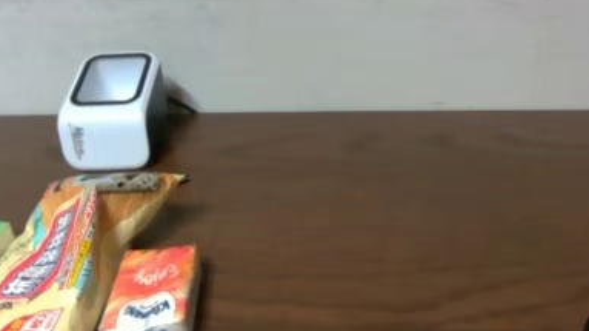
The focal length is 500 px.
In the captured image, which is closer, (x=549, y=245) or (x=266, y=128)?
(x=549, y=245)

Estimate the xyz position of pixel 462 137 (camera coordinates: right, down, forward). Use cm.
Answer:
(18.1, -3.0, 53.4)

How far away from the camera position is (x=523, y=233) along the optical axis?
381 mm

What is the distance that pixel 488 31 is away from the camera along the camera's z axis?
555 millimetres

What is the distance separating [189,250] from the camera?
34.0 cm

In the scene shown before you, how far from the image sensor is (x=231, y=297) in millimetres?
340

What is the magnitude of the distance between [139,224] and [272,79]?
0.29m

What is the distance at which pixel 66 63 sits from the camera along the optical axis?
625 millimetres

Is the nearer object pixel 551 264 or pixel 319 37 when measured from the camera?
pixel 551 264

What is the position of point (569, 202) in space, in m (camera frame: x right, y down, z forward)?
(0.234, 0.031, 0.413)

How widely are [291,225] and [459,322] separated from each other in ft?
0.52

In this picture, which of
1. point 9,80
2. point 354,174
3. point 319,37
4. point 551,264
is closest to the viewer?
point 551,264

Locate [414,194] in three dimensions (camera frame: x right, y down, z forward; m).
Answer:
(0.107, 0.026, 0.441)

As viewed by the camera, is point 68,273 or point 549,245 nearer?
point 68,273

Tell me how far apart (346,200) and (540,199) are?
0.548 feet

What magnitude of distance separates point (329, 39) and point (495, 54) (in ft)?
0.62

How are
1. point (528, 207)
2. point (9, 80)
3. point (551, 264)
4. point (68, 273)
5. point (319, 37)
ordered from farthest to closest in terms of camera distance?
point (9, 80), point (319, 37), point (528, 207), point (551, 264), point (68, 273)

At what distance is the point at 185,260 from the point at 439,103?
39.1 cm

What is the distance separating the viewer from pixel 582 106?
1.918ft

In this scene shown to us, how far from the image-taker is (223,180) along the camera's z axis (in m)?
0.48

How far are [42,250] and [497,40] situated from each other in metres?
0.50

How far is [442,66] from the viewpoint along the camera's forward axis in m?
0.58

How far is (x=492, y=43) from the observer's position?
560 mm
